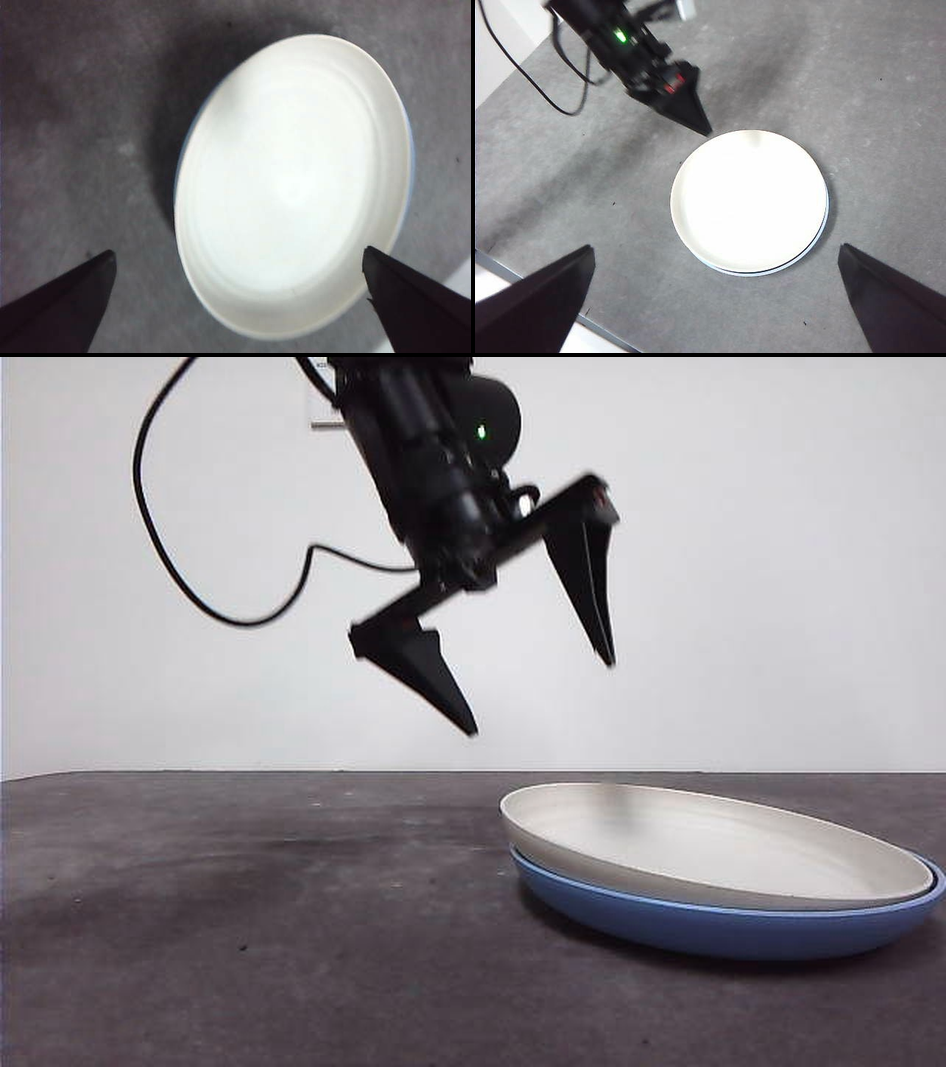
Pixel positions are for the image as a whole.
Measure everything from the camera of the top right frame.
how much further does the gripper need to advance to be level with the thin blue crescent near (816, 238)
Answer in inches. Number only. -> 9.5
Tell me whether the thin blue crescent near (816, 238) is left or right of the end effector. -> right
